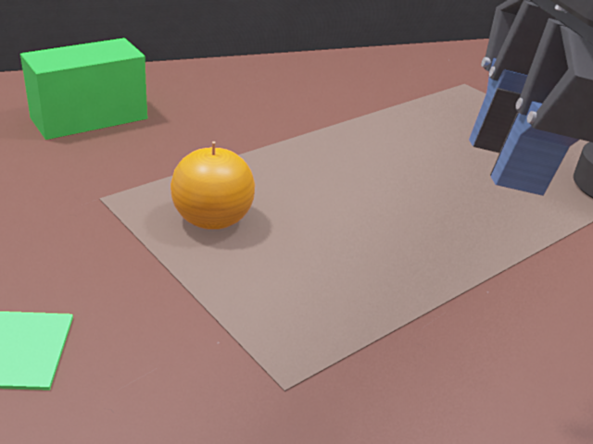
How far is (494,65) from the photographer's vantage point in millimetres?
329

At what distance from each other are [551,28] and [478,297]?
257mm

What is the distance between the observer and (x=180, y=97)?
2.376ft

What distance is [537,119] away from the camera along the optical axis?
0.28 meters

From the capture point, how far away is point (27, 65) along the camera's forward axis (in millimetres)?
614

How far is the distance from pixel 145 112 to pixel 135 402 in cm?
35.1

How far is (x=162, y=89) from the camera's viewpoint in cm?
73.7

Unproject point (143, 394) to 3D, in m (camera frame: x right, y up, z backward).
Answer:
(-0.088, -0.099, -0.402)

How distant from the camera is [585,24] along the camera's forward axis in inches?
10.29

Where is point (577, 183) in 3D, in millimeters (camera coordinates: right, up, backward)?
(246, 34, -628)

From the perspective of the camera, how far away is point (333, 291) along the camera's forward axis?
48.9 cm

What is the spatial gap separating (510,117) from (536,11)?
0.05 metres

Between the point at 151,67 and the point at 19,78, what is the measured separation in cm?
14.0

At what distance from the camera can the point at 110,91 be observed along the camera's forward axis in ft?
2.10

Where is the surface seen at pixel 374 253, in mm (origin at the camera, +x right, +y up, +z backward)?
(58, -24, -529)

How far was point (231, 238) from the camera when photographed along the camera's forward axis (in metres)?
0.53
